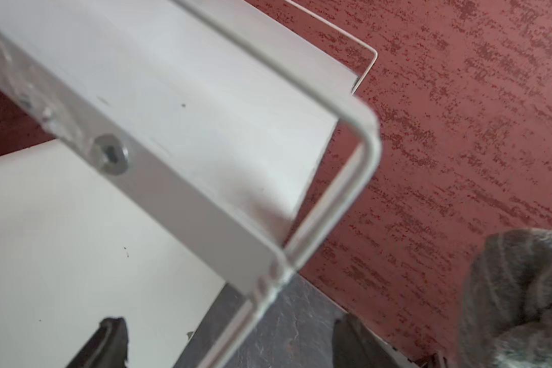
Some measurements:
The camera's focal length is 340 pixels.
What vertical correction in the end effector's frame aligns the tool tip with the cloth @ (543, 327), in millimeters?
57 down
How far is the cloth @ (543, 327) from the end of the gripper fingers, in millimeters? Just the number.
162
